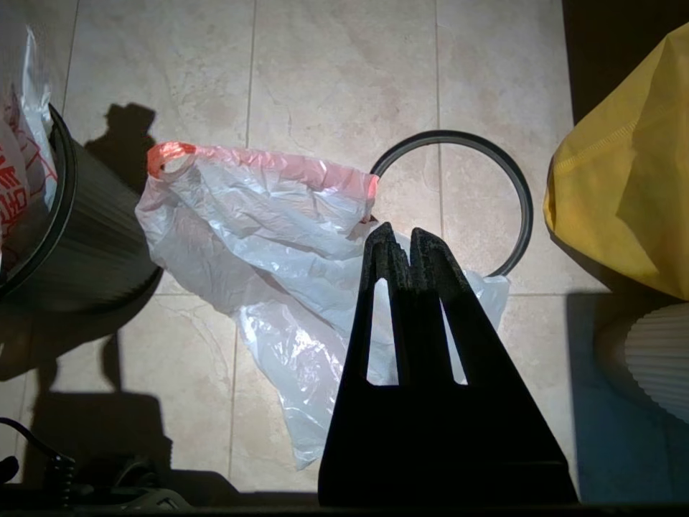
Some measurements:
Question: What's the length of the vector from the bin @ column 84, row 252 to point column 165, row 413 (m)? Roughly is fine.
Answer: approx. 0.29 meters

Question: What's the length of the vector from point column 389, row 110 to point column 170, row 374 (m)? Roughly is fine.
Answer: approx. 0.53 meters

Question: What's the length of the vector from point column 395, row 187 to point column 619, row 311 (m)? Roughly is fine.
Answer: approx. 0.40 meters

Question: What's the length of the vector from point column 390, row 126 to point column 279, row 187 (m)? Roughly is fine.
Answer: approx. 0.38 meters

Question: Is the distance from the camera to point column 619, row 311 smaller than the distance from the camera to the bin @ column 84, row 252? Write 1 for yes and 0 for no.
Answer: 0

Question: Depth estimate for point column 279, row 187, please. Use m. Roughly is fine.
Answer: approx. 0.41 meters

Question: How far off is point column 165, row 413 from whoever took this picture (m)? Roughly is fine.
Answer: approx. 0.69 meters

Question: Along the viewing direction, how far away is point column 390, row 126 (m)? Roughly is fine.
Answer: approx. 0.74 meters

